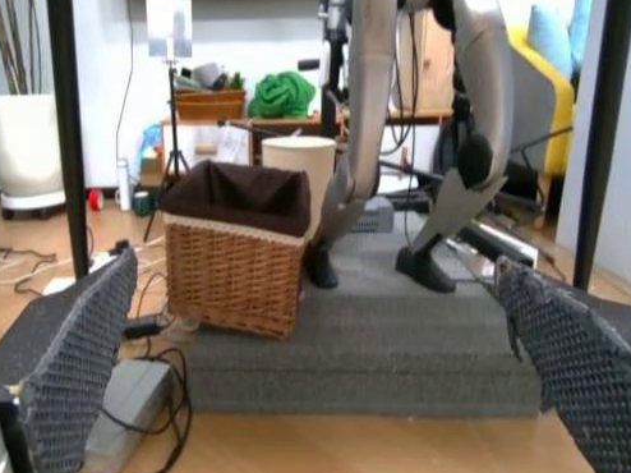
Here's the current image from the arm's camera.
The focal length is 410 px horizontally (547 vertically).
Along whichever side is longest, how long is the wicker basket located at <233, 275>? Measure in cm. Leave out the unit.
29.2
